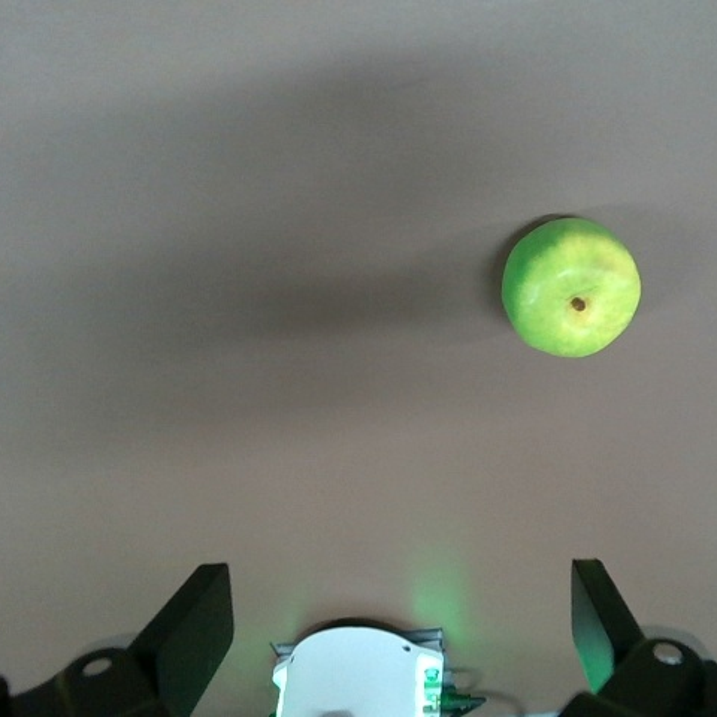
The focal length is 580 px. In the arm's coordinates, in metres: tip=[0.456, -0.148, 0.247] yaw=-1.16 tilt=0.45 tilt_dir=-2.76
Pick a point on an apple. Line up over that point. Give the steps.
Apple: pixel (571, 287)
Spot straight below the gripper: (424, 248)
Gap right in the image ≈ 0.084 m
Gap up in the image ≈ 0.000 m
Image right, in the arm's axes = (cos(yaw), sin(yaw)) = (cos(-1.16), sin(-1.16)) = (0.399, -0.917)
Image up, in the arm's axes = (-sin(yaw), cos(yaw)) = (0.917, 0.399)
Move = gap right × image right + gap up × image up = 0.084 × (0.399, -0.917) + 0.000 × (0.917, 0.399) = (0.034, -0.077) m
New position = tip + move = (0.456, -0.148) + (0.034, -0.077) = (0.490, -0.225) m
Distance to move = √(0.034² + (-0.077)²) = 0.084 m
Lined up before moving (within 0.02 m)? 0.084 ≥ 0.02, so no
